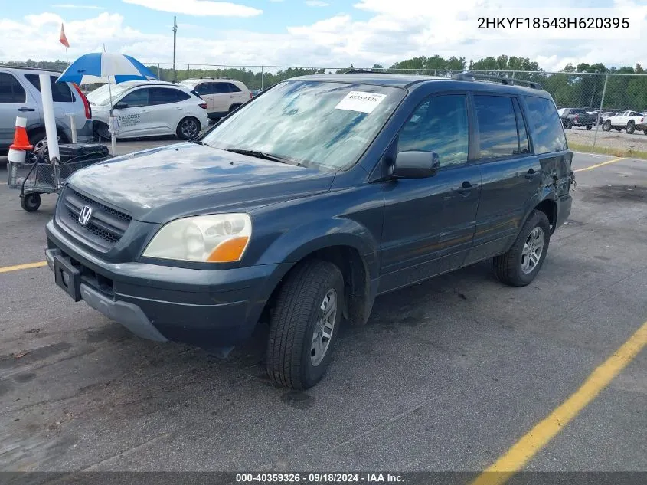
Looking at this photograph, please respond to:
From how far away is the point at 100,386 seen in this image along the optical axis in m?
3.34

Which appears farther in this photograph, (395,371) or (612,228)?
(612,228)

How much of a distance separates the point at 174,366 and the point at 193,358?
161 millimetres

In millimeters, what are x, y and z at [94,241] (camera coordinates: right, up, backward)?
(-1251, 4, -3199)

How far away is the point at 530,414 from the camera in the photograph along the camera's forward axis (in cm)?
339

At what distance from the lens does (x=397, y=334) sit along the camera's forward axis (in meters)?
4.36

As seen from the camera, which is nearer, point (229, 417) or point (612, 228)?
point (229, 417)

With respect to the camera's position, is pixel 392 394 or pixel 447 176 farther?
pixel 447 176

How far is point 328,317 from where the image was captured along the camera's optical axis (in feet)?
11.5

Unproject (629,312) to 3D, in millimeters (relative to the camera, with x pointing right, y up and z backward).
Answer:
(2698, -614, -5156)

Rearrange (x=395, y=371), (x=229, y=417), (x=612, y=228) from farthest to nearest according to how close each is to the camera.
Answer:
(x=612, y=228), (x=395, y=371), (x=229, y=417)

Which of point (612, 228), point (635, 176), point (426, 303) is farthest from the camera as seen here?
point (635, 176)

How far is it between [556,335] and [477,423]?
5.30 ft

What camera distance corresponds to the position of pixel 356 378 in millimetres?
3668

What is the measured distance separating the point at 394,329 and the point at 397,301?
63cm

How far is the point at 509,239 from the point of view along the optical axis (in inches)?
204

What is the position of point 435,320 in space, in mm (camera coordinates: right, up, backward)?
(893, -624, -4676)

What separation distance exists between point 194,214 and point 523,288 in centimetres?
378

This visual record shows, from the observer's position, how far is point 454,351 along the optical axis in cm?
415

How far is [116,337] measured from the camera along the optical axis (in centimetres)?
396

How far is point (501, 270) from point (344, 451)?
122 inches

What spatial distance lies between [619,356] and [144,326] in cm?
335

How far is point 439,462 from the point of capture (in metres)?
2.90
